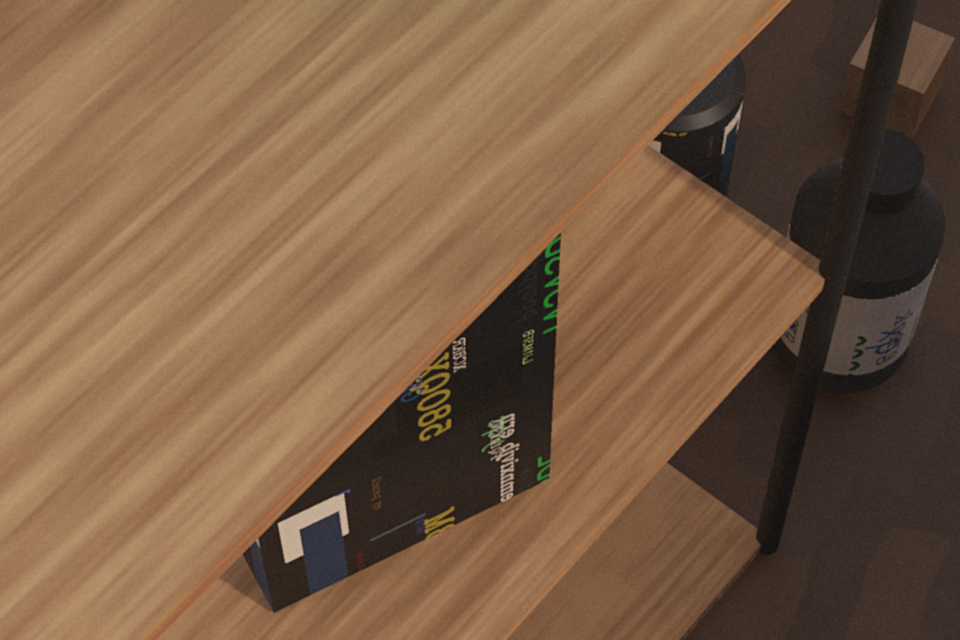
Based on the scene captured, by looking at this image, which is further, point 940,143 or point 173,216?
point 940,143

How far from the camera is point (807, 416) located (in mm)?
781

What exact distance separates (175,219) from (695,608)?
0.427 meters

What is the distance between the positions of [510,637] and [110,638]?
434 millimetres

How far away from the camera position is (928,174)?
3.185ft

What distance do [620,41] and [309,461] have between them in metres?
0.126

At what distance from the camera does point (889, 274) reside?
840 mm

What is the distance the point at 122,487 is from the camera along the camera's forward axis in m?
0.448

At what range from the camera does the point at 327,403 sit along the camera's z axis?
0.458 meters

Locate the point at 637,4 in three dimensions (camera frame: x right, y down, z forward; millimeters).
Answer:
(36, -72, 511)

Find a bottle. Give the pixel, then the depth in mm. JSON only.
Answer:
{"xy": [876, 267], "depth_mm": 839}

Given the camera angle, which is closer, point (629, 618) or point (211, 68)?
point (211, 68)

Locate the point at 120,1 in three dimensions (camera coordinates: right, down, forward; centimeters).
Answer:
(-8.3, -7.3, 51.3)

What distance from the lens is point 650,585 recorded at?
34.01 inches

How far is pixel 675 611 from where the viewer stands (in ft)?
2.815

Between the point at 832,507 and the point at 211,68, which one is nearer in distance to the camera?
the point at 211,68

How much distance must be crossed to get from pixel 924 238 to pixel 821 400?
0.100 meters

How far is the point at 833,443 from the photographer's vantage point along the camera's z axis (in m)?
0.903
